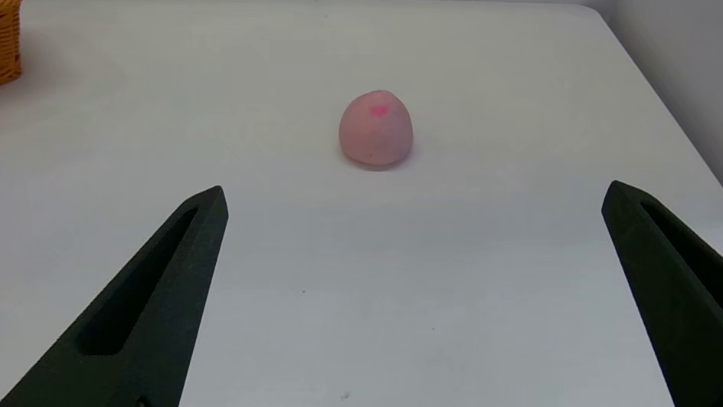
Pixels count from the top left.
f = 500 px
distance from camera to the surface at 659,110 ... 18.3 inches
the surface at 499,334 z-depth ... 11.0 inches
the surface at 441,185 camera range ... 15.0 inches
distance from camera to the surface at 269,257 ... 12.8 inches
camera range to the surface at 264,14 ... 24.8 inches
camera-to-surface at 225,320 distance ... 11.3 inches
